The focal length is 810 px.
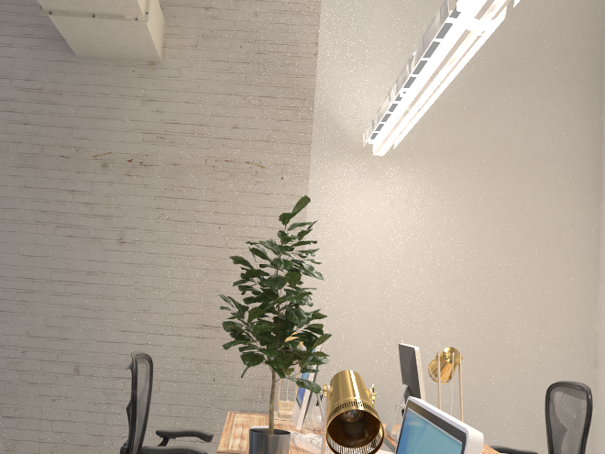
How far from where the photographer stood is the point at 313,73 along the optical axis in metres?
5.62

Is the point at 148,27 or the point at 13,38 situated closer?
the point at 148,27

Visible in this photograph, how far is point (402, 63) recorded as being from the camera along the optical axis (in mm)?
5658

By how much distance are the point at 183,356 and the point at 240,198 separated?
1119mm

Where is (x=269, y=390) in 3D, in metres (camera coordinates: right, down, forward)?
(-0.22, 1.08, 5.39)

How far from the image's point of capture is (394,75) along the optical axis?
5646 mm

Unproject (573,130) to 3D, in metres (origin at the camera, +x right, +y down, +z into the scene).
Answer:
(1.85, -0.66, 5.68)

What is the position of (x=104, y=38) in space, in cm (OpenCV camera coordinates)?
(-126, -120, 509)

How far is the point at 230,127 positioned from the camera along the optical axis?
18.2 feet

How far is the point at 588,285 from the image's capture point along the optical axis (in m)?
5.57

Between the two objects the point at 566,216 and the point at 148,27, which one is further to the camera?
the point at 566,216

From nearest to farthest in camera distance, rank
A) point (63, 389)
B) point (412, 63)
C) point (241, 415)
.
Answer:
point (412, 63) < point (241, 415) < point (63, 389)

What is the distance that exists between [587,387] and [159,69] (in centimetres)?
336

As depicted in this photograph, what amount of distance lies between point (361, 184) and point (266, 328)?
2.63 metres

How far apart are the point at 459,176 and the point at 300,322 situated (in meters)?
2.84

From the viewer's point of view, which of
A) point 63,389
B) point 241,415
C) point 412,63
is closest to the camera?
point 412,63

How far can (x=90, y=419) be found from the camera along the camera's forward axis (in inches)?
209

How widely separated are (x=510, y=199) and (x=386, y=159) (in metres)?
0.88

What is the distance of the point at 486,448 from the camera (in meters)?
4.23

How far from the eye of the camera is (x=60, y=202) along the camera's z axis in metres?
5.43

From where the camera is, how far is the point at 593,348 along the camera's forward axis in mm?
5530

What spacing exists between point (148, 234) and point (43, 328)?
931 millimetres

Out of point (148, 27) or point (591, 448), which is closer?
point (148, 27)
